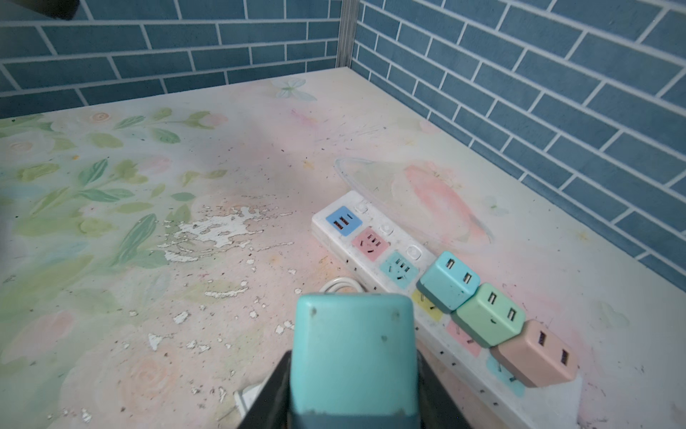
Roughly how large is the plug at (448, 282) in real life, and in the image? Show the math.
Real size ~ 4.9 cm
Endpoints: (432, 301), (465, 265)
Apparent size = sqrt((465 - 432)**2 + (301 - 265)**2) = 49 px
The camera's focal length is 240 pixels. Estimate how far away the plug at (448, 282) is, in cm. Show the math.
Distance from the camera = focal length * real size / apparent size = 240 * 4.9 / 49 = 24.0 cm
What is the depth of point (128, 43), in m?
0.413
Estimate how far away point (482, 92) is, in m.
0.505
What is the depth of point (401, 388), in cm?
7.2
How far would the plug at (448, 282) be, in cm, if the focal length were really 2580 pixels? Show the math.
Distance from the camera = focal length * real size / apparent size = 2580 * 4.9 / 49 = 258.0 cm
